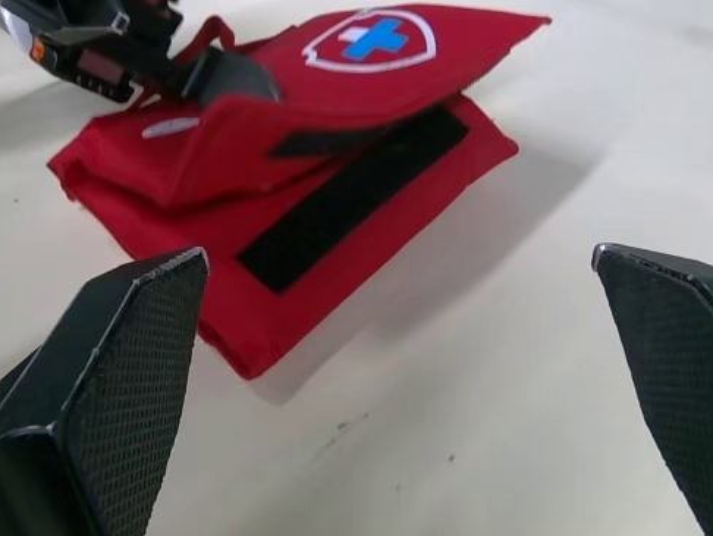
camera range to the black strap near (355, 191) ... 234 mm
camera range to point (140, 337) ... 73 mm
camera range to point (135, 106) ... 265 mm
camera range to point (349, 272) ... 218 mm
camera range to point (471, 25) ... 252 mm
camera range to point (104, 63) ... 241 mm
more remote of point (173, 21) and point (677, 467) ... Point (173, 21)
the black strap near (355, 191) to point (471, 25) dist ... 94 mm
